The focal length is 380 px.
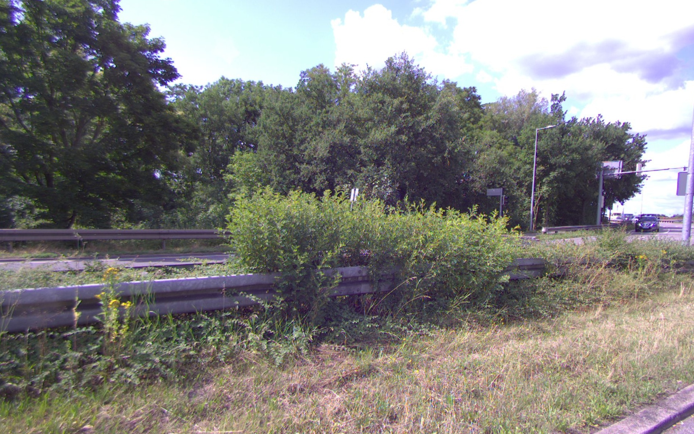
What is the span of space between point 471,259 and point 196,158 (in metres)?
37.7

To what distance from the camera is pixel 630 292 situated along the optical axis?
6.10 meters

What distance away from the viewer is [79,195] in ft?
47.5

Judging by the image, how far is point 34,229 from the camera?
11.3 metres

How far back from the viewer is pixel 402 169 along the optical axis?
839 inches

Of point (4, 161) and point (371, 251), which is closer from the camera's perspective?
point (371, 251)

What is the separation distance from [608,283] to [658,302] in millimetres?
785

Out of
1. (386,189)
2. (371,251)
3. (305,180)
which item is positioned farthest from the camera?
(305,180)

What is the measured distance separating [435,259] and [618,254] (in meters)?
4.92

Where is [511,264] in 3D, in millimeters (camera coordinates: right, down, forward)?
(2346, 644, 5302)

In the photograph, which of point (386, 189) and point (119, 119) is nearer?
point (119, 119)

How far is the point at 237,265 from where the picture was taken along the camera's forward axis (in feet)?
12.4

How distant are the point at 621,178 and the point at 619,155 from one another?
3250mm

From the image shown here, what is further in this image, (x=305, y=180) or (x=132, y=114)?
(x=305, y=180)

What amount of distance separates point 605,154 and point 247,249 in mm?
47599

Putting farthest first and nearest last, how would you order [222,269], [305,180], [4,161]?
[305,180], [4,161], [222,269]

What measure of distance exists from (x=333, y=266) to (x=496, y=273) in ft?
8.55

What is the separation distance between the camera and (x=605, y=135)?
4040 centimetres

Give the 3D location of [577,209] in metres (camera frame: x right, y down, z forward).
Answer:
(28.83, -0.95, 46.44)

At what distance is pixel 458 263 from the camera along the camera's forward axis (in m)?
4.58

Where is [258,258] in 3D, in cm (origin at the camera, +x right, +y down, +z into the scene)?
(-82, 38, 355)

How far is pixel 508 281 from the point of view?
5360 mm

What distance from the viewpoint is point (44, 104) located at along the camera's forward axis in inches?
497
